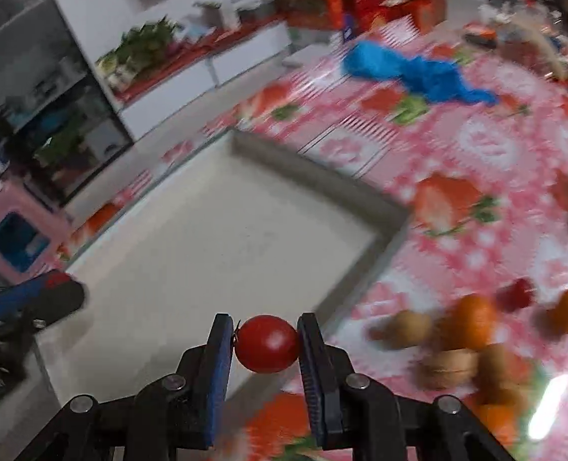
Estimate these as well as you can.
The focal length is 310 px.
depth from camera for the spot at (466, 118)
32.0 cm
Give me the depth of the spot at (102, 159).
131.2 cm
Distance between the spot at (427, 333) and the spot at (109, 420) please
19.5 cm
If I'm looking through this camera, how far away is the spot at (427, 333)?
18.9 cm
